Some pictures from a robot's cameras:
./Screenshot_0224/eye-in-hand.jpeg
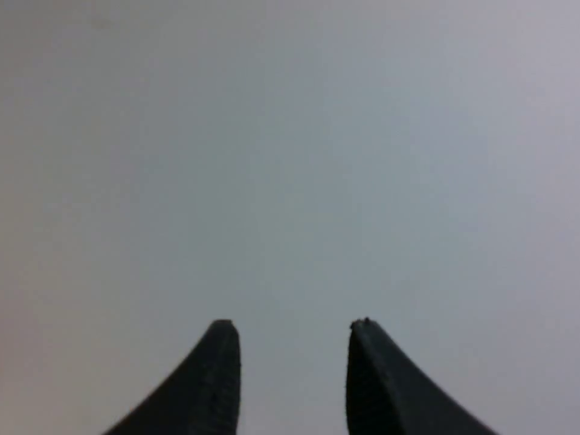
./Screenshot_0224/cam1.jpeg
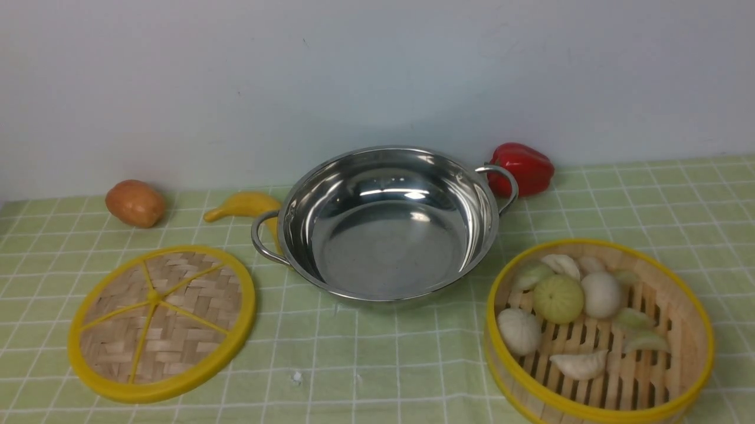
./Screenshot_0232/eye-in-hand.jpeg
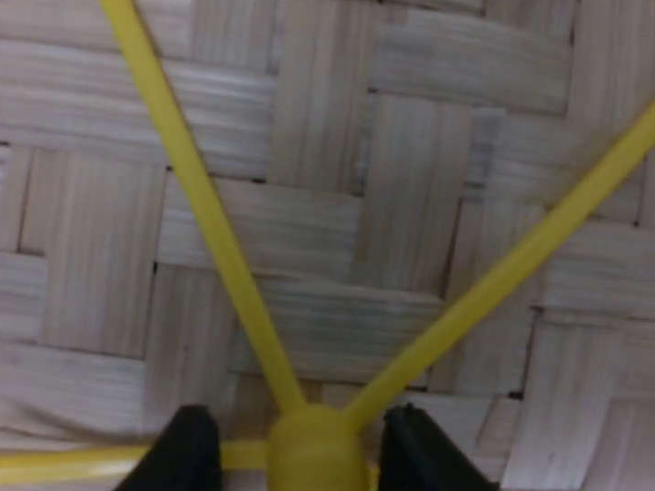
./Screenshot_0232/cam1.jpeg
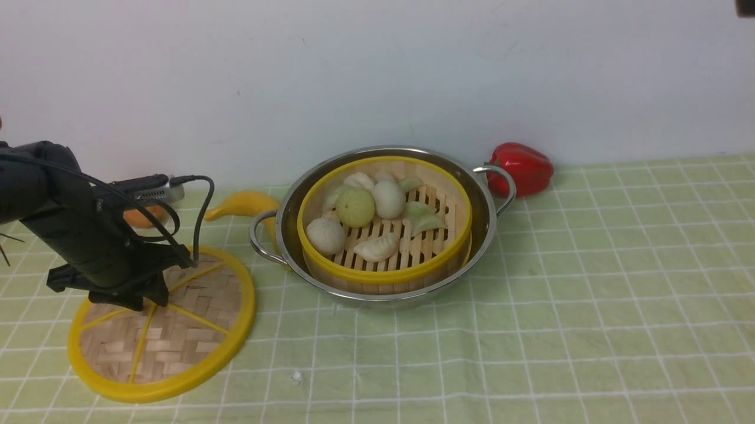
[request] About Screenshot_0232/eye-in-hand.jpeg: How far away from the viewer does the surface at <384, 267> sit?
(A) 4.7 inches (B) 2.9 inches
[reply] A
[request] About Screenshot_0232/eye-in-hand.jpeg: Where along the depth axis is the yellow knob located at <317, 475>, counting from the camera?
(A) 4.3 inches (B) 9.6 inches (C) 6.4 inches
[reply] A
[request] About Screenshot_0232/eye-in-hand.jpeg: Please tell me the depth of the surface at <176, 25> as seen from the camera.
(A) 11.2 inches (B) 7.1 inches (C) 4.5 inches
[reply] C
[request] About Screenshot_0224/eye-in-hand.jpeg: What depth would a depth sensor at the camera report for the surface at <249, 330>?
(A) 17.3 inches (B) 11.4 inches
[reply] A
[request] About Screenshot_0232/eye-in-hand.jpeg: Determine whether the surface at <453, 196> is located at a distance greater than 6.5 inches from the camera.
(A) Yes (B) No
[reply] B
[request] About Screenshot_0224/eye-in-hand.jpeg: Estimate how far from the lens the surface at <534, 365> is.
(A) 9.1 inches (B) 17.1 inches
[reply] B
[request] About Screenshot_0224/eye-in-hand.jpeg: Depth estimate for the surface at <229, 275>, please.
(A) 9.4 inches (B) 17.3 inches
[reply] B
